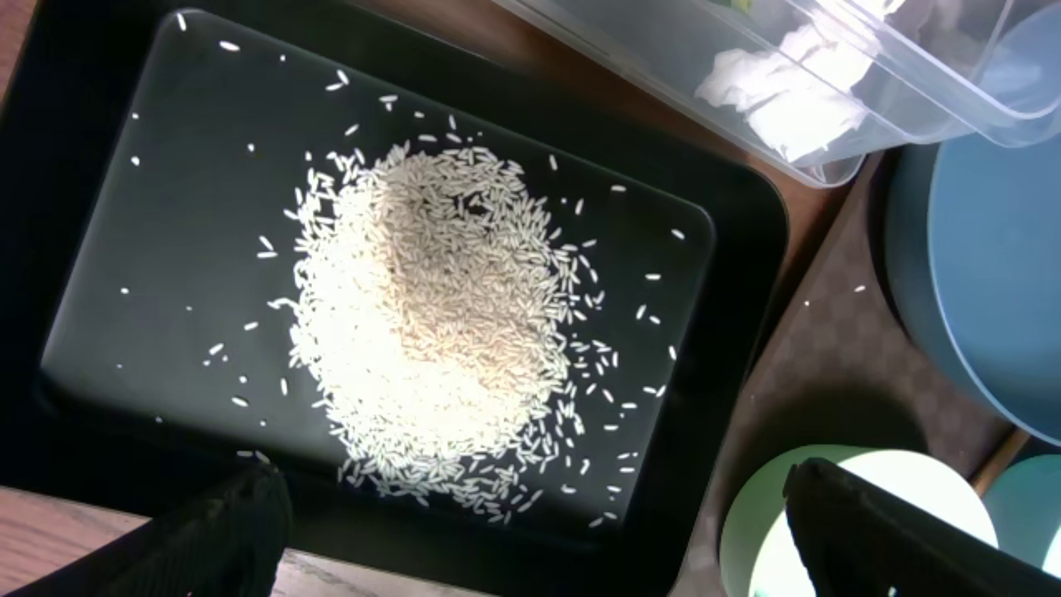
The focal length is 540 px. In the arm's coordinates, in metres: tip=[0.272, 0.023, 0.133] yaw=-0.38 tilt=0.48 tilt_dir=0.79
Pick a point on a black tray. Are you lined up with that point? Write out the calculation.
Black tray: pixel (83, 458)
Spot straight below the gripper: (466, 371)
Offset right in the image ≈ -0.142 m
Offset up in the image ≈ -0.029 m
Image right, in the arm's axes = (cos(yaw), sin(yaw)) = (cos(-0.38), sin(-0.38)) = (0.929, -0.371)
Image up, in the arm's axes = (-sin(yaw), cos(yaw)) = (0.371, 0.929)
Move = offset right × image right + offset up × image up = -0.142 × (0.929, -0.371) + (-0.029) × (0.371, 0.929) = (-0.143, 0.026) m
Goal = tip + move = (0.272, 0.023) + (-0.143, 0.026) = (0.129, 0.049) m
Distance to move = √((-0.143)² + 0.026²) = 0.145 m
Lined up (within 0.02 m)? 0.145 ≥ 0.02, so no
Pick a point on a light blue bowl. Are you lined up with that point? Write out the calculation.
Light blue bowl: pixel (973, 201)
Spot straight below the gripper: (466, 371)
Offset right in the image ≈ 0.259 m
Offset up in the image ≈ 0.083 m
Image right, in the arm's axes = (cos(yaw), sin(yaw)) = (cos(-0.38), sin(-0.38)) = (0.929, -0.371)
Image up, in the arm's axes = (-sin(yaw), cos(yaw)) = (0.371, 0.929)
Move = offset right × image right + offset up × image up = 0.259 × (0.929, -0.371) + 0.083 × (0.371, 0.929) = (0.271, -0.019) m
Goal = tip + move = (0.272, 0.023) + (0.271, -0.019) = (0.543, 0.004) m
Distance to move = √(0.271² + (-0.019)²) = 0.272 m
Lined up (within 0.02 m)? 0.272 ≥ 0.02, so no
